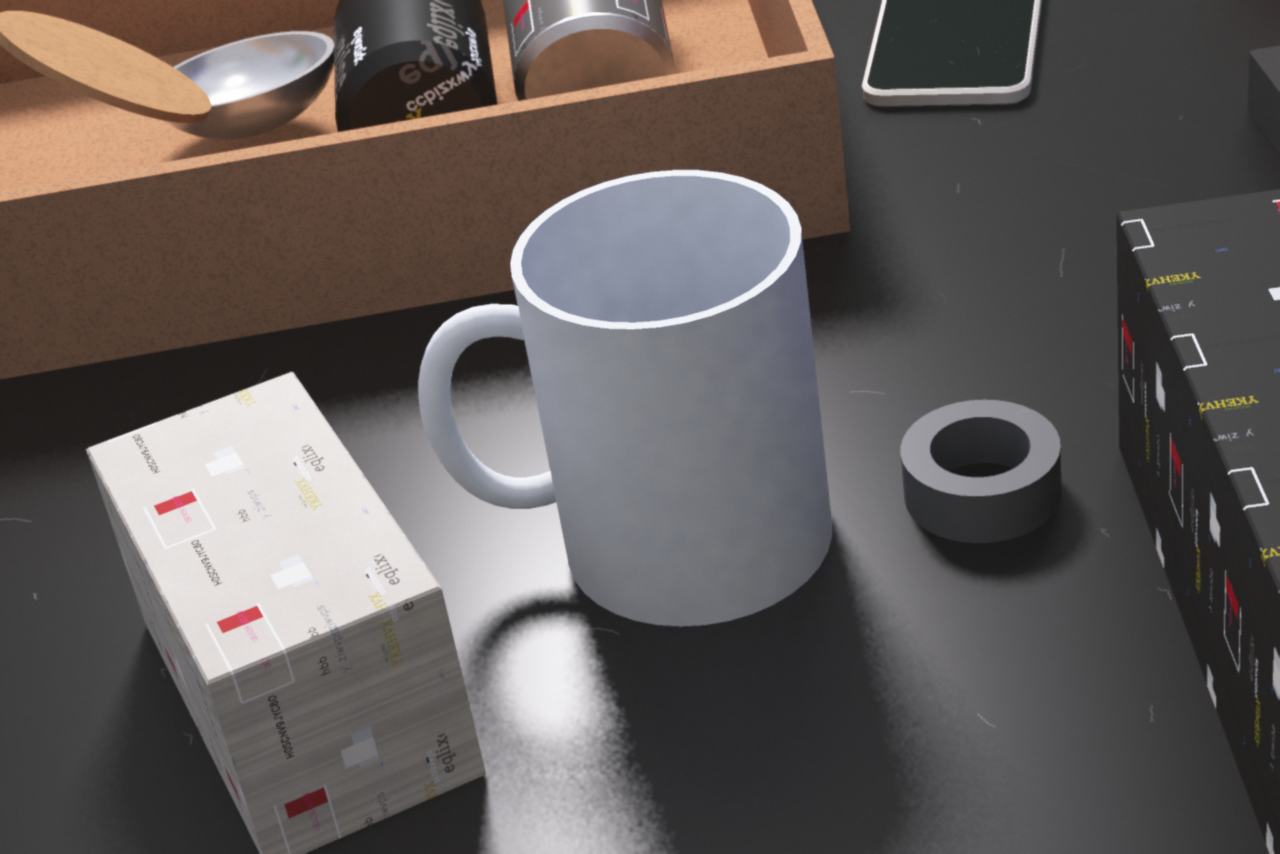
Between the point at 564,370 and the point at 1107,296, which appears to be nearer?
the point at 564,370

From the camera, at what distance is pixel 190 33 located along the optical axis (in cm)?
108.3

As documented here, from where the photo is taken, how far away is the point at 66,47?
0.920m

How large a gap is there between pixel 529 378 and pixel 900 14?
0.283 meters

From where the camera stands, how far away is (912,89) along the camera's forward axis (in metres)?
0.957

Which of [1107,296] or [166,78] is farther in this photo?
[166,78]

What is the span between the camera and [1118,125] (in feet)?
3.044

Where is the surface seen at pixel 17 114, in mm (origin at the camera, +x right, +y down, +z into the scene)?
(-285, -143, 1059)

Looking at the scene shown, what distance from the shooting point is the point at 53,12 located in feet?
3.509

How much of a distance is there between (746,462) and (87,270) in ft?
0.995

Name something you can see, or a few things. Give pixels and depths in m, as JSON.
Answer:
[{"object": "bowl", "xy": [255, 75], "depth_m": 1.017}, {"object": "box", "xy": [290, 616], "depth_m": 0.632}]

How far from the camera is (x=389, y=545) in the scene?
0.652 meters

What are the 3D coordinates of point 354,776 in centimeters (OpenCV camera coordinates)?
(-8.1, 9.9, 65.4)

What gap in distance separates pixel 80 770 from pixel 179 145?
0.387 metres

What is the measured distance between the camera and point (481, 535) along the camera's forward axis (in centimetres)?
76.9

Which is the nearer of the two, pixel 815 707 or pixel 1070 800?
pixel 1070 800

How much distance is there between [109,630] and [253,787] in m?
0.136

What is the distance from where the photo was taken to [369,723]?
2.123ft
